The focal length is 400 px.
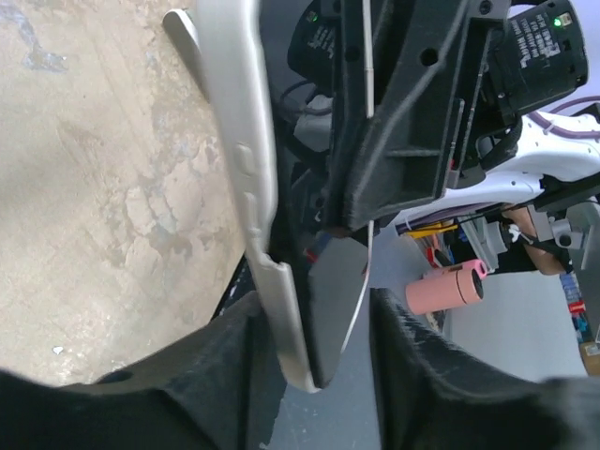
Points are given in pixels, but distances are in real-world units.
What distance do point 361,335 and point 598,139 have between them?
0.40 metres

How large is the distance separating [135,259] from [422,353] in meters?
0.32

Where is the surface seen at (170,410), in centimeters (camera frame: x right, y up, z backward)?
(-2.1, -3.0, -6.8)

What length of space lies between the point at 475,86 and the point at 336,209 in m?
0.11

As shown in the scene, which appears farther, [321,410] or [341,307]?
[321,410]

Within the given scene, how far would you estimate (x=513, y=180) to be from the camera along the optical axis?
44.6 cm

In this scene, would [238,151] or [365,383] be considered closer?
[238,151]

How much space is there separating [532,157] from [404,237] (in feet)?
1.68

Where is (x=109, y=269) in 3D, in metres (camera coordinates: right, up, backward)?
(-0.150, -0.035, -0.335)

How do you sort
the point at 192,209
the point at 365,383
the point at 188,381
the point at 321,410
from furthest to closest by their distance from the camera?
the point at 365,383 → the point at 321,410 → the point at 192,209 → the point at 188,381

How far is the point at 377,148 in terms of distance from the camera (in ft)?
0.47

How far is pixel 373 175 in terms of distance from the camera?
14.5 cm

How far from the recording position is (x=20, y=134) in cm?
31.3

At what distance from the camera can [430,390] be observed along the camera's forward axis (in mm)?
64

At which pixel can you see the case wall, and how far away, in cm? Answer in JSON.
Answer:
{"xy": [239, 169], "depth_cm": 8.9}

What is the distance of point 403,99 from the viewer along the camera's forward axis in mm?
153

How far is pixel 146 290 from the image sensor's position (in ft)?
1.16

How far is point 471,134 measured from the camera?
0.29 meters

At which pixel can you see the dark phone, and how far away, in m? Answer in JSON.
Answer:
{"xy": [337, 291], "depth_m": 0.149}
